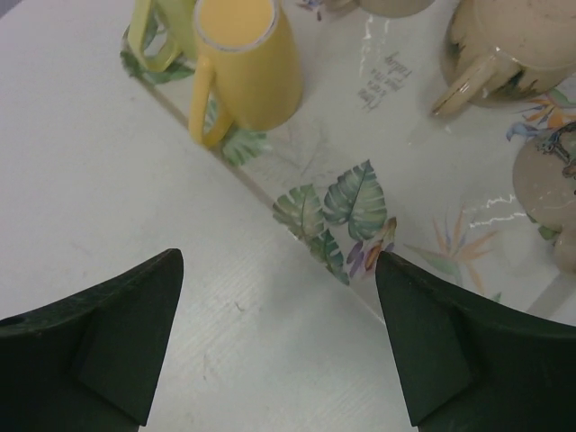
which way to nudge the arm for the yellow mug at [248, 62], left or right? left
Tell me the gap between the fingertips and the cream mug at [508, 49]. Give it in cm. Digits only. 22.6
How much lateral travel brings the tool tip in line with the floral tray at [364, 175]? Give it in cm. right: 7.1
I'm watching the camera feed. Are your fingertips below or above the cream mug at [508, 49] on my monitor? below
